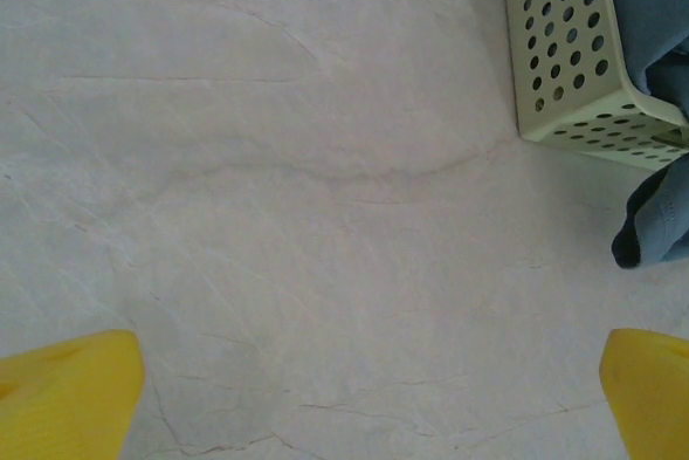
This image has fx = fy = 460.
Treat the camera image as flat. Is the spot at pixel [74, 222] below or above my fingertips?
above
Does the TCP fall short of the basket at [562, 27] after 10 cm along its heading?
yes
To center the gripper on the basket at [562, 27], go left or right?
right
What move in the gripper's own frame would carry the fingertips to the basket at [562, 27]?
11.5 cm to the right, then 3.5 cm up, then 21.5 cm forward
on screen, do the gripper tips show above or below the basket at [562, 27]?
below
